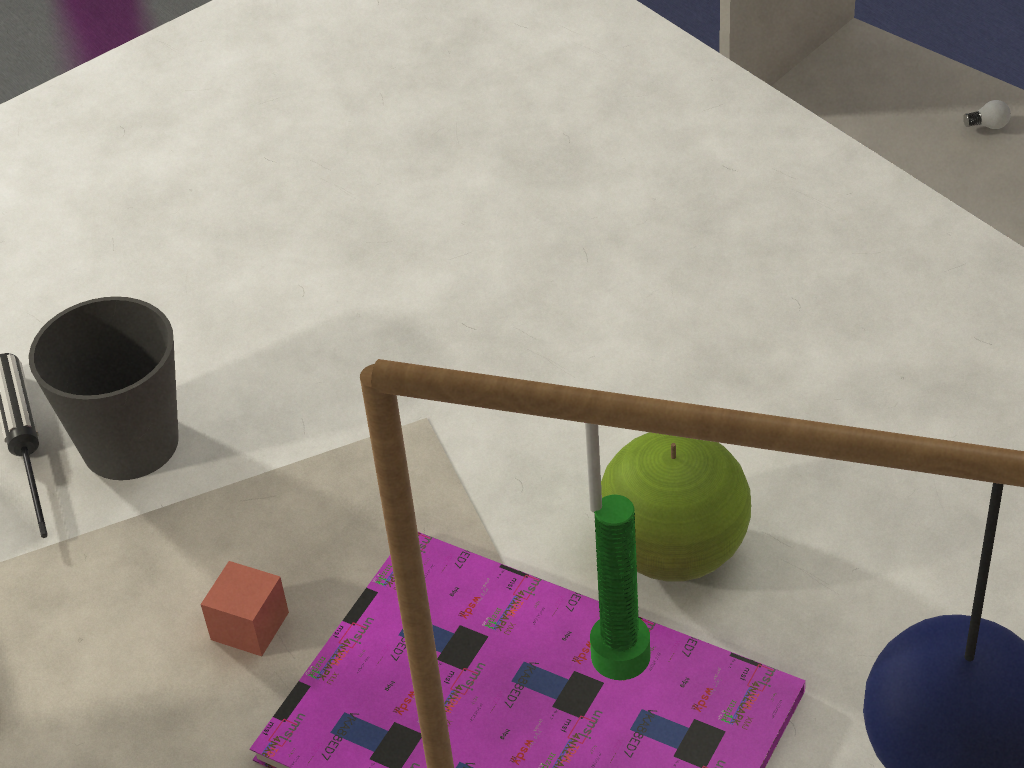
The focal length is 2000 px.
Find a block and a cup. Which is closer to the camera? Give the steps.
Block: pixel (245, 608), depth ≈ 106.7 cm
Cup: pixel (108, 363), depth ≈ 119.5 cm
Compare the depths: 106.7 < 119.5
Closer: block
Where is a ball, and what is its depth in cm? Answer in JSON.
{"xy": [947, 697], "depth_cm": 57.8}
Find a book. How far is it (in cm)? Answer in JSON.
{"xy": [521, 685], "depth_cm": 104.6}
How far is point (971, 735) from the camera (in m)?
0.575
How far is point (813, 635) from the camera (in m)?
1.071
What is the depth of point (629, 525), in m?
0.575
